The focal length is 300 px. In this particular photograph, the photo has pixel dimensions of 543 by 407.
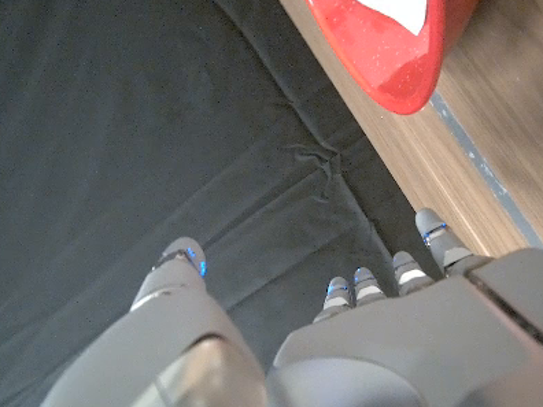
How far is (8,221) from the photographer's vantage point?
68.4cm

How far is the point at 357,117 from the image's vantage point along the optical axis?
478 millimetres

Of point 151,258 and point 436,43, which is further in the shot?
point 151,258

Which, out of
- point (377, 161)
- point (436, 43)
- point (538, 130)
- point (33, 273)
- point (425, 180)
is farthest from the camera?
point (33, 273)

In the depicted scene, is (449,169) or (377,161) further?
(377,161)

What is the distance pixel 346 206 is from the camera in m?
0.471

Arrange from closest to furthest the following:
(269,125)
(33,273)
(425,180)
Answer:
(425,180), (269,125), (33,273)

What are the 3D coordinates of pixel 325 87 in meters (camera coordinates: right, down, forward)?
(0.095, -0.180, 0.520)

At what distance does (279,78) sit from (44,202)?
0.494m

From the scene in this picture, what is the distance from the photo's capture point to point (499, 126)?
17.3 cm

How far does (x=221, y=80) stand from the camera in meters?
0.588

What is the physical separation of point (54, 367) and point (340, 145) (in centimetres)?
60.5

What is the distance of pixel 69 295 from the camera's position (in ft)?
1.987

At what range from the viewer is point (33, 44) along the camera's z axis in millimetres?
754

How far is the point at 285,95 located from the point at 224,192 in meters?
0.187

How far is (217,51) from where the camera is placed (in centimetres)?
60.3

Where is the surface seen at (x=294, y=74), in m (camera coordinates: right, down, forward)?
(0.044, -0.203, 0.543)

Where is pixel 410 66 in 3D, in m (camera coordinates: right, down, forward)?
(0.083, -0.075, 0.174)

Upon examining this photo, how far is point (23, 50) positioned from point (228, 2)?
1.494ft

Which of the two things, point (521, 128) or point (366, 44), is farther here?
point (366, 44)

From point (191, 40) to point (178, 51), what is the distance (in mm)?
30

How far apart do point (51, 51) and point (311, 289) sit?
69.9cm

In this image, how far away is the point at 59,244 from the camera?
2.077 feet
